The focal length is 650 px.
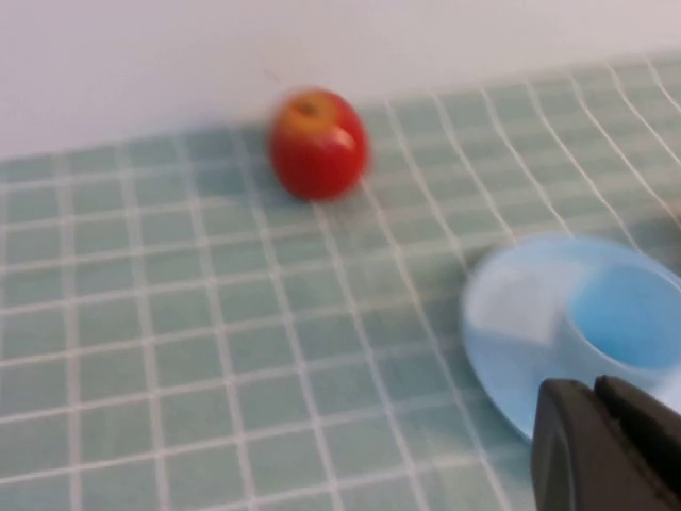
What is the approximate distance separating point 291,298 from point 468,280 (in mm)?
138

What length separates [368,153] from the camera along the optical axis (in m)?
0.536

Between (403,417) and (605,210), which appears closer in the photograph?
(403,417)

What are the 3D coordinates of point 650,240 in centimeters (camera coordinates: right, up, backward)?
(25.3, 1.8, -53.7)

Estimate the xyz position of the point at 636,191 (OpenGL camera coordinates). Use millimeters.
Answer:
(257, 62, -572)

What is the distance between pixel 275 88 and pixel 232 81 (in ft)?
0.132

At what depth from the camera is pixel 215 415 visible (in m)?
0.421

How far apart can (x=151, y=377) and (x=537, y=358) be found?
26.1cm

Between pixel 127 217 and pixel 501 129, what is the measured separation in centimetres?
35.0

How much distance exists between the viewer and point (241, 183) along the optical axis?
0.560 m

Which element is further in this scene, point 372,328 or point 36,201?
point 36,201

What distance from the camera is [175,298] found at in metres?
0.481

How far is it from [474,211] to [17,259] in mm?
366

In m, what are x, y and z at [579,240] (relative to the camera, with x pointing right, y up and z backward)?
(0.183, 0.017, -0.504)

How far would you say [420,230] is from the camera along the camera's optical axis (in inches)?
21.02

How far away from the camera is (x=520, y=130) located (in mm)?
618

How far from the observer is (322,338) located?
0.463 metres

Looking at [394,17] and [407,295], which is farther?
[394,17]

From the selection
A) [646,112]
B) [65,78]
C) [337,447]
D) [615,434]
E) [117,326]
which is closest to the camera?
[615,434]

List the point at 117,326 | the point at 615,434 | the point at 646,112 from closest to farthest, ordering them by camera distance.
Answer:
1. the point at 615,434
2. the point at 117,326
3. the point at 646,112

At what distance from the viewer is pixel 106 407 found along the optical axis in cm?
42.1

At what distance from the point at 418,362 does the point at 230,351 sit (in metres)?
0.132

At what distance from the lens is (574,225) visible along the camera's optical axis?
0.545m
